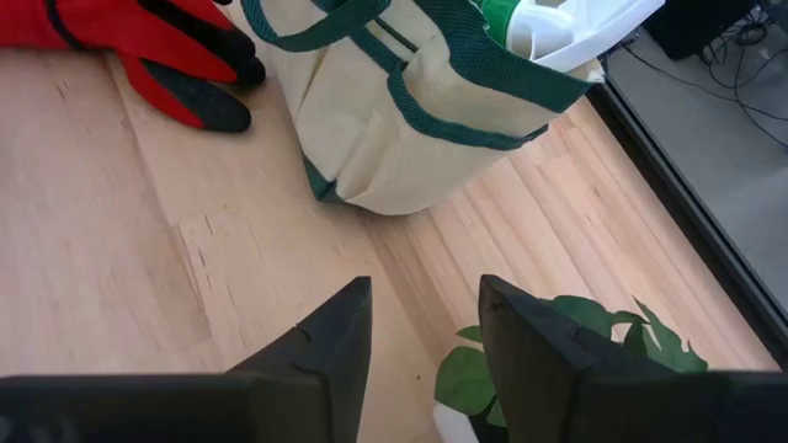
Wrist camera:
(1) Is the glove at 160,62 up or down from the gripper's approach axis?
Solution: Up
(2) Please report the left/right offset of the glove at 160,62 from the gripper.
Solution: 15.1 cm left
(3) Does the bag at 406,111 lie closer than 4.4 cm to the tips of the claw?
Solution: Nope
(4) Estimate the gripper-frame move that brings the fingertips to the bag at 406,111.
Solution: 0.3 cm left, 3.9 cm up and 9.9 cm forward
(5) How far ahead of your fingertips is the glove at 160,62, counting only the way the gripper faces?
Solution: 16.6 cm
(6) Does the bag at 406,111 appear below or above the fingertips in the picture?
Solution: Above
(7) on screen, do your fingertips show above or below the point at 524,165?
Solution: Below
